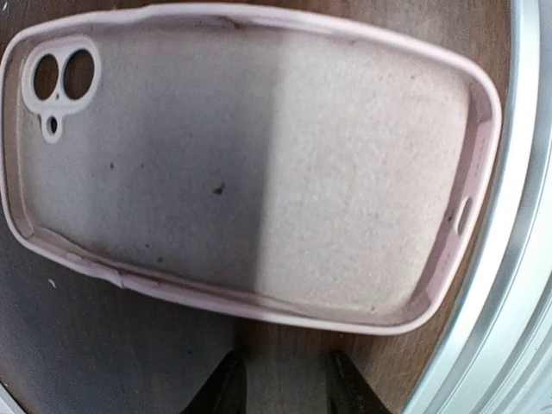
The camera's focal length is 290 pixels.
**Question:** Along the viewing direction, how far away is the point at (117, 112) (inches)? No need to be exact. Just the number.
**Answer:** 3

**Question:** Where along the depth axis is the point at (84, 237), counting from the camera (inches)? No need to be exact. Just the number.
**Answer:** 3

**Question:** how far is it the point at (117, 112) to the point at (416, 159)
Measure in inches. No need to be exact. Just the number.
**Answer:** 3

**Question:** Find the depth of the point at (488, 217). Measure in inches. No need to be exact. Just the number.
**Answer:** 3

